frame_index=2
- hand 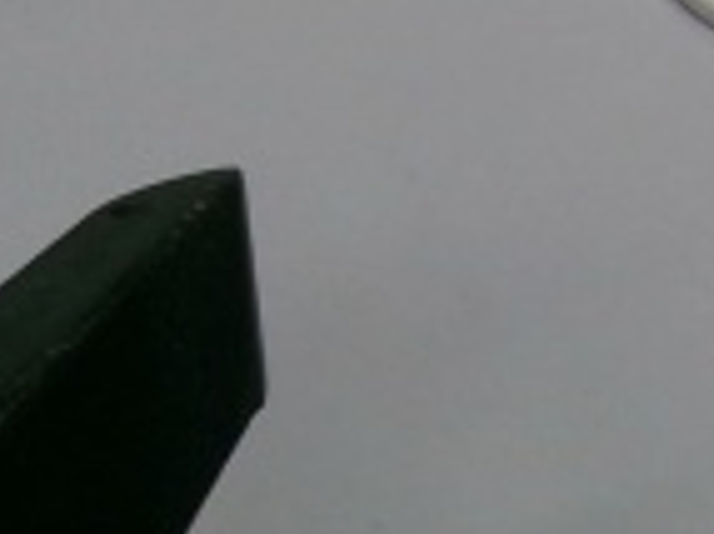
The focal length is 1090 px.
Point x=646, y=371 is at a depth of 20.9cm.
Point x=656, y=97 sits 26.8cm from the camera.
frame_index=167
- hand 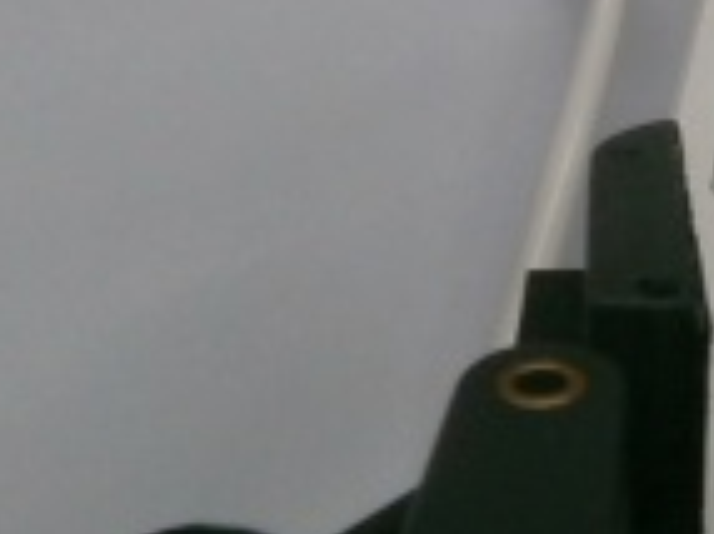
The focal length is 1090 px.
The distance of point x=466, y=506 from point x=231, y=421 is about 11.6cm.
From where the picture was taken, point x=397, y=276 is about 18.6cm away.
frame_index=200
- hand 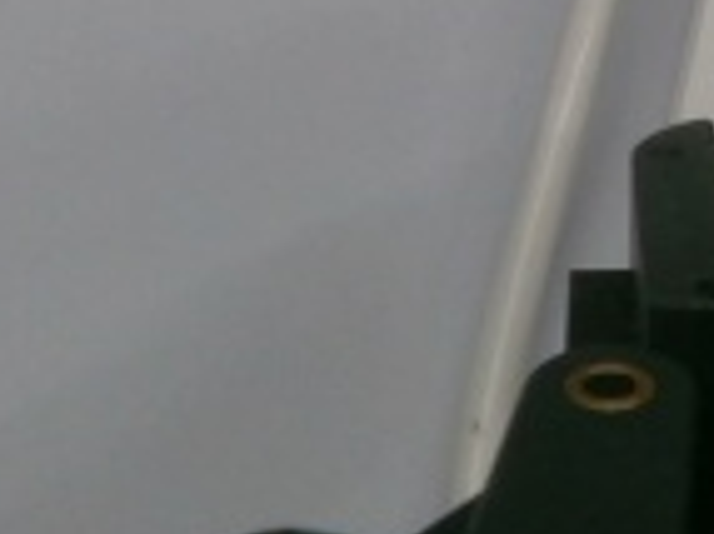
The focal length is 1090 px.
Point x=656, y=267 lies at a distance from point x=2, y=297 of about 11.1cm.
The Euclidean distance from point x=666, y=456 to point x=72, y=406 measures 10.7cm.
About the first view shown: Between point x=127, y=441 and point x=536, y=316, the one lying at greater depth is point x=536, y=316.
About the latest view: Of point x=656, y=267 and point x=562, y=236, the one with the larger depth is point x=562, y=236.
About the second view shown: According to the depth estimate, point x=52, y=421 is 17.9cm from the camera.
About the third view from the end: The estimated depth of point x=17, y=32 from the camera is 28.6cm.
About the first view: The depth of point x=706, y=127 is 25.9cm.
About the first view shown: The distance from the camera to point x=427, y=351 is 21.5cm.
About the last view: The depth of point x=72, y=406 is 15.6cm.
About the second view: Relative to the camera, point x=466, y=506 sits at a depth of 6.2cm.
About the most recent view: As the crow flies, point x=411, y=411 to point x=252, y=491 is 2.2cm.
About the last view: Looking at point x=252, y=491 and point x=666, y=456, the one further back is point x=252, y=491.
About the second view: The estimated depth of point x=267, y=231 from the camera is 19.5cm.
